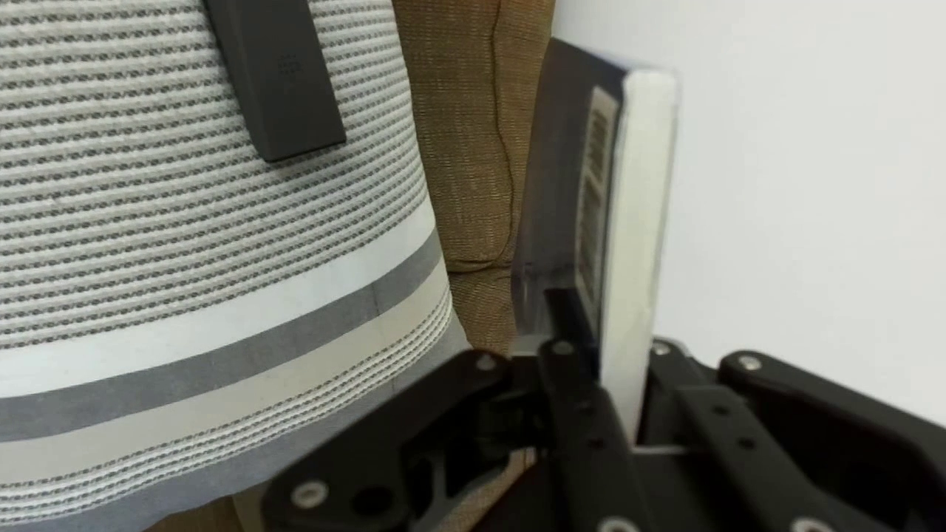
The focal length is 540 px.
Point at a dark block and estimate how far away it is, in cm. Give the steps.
Pixel: (284, 82)
Endpoints: (232, 83), (323, 57)
Apparent size = sqrt((323 - 232)^2 + (83 - 57)^2) = 95 px
Actual size: about 4.4 cm
Depth = focal length * actual size / apparent size = 540 * 4.4 / 95 = 25.0 cm
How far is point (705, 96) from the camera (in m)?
0.622
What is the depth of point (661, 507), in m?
0.082
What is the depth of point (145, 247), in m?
0.244
